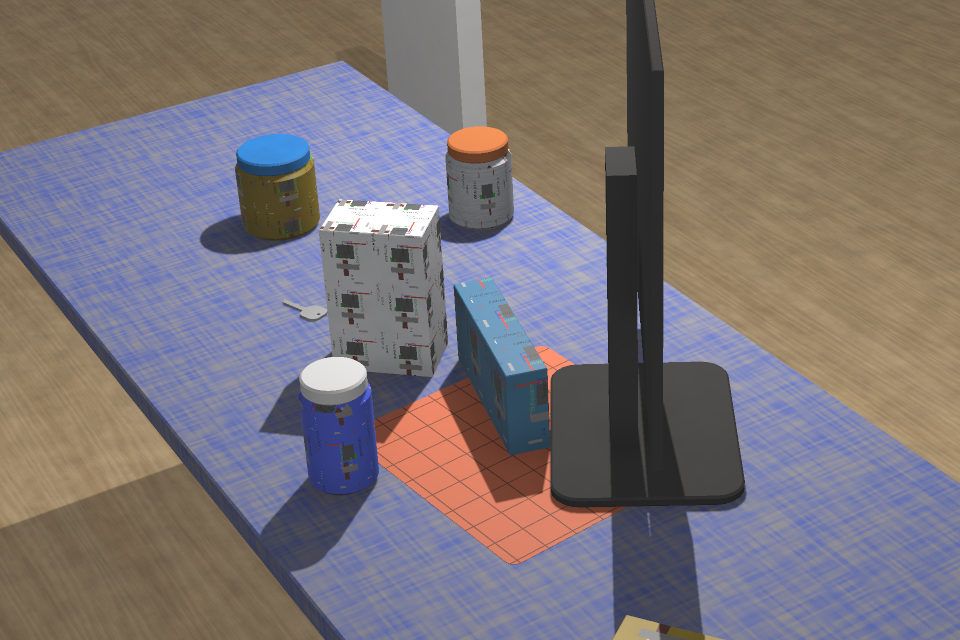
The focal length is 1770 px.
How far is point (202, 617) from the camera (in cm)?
276.3
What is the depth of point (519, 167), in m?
4.070
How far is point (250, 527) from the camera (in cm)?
154.4
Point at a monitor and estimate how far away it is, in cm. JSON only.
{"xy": [694, 392], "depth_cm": 166.9}
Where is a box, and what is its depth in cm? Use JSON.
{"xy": [502, 366], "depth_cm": 158.2}
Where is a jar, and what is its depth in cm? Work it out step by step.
Pixel: (479, 178)
Edge pixels: (477, 127), (481, 229)
Apparent size = sqrt((481 - 477)**2 + (229 - 127)**2) = 102 px
Actual size ~ 11.4 cm
Distance from the camera = focal length * actual size / apparent size = 1770 * 11.4 / 102 = 197.8 cm
